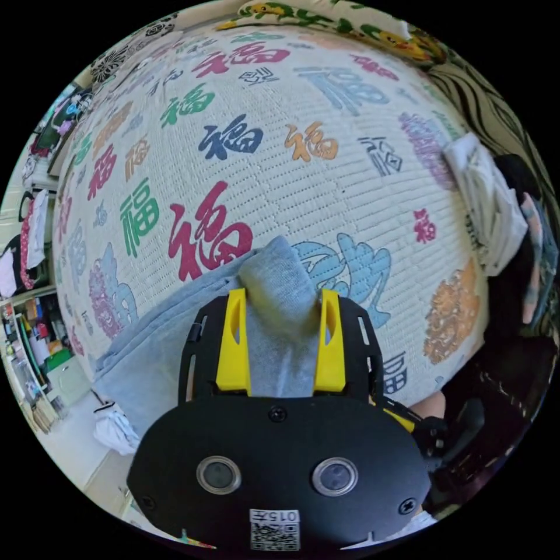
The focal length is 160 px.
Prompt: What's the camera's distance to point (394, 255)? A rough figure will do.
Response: 0.19 m

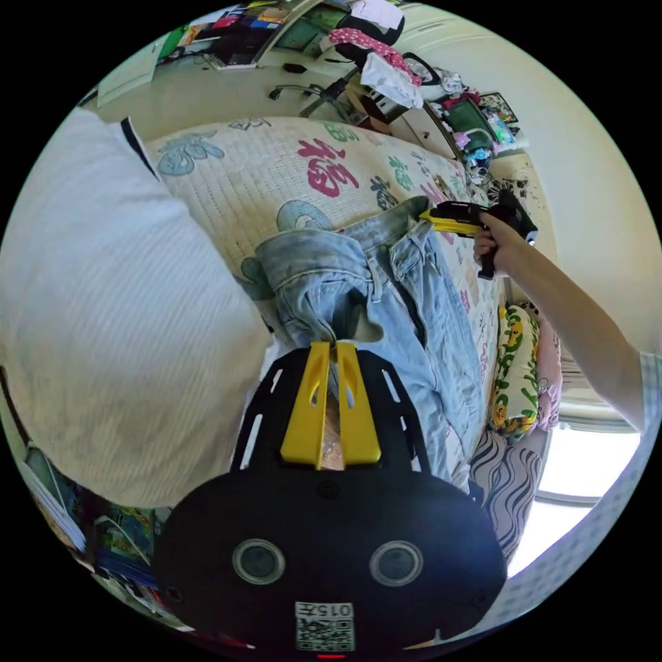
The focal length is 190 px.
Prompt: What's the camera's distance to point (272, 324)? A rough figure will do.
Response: 0.22 m

